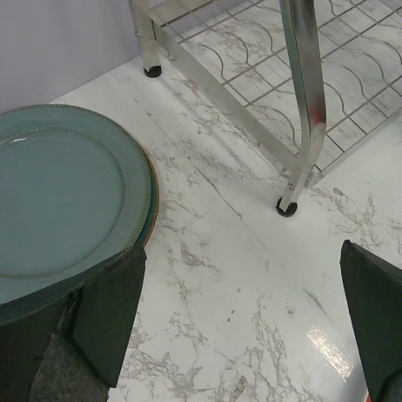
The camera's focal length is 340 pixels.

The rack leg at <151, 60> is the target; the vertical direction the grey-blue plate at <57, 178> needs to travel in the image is up.
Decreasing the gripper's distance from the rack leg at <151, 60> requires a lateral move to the left.
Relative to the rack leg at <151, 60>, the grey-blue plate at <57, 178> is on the left in the image.
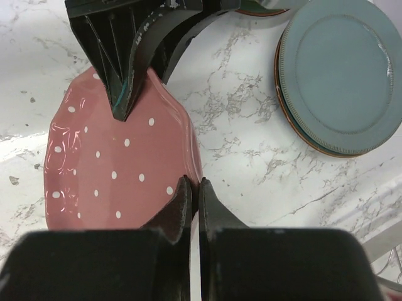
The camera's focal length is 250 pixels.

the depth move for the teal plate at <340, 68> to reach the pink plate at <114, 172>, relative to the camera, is closer
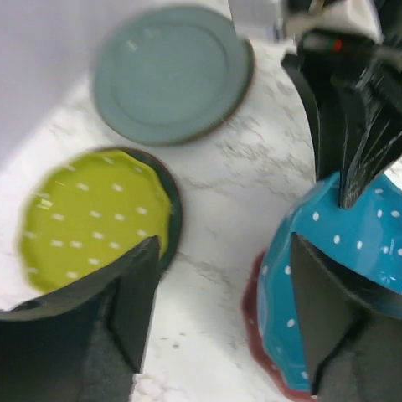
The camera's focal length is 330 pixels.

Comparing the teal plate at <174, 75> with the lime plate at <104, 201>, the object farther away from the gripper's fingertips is the teal plate.
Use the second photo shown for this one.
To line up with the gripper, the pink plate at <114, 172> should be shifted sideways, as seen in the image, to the right.
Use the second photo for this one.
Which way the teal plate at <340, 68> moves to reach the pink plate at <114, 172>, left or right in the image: left.
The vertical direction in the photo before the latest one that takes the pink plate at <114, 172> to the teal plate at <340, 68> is up.
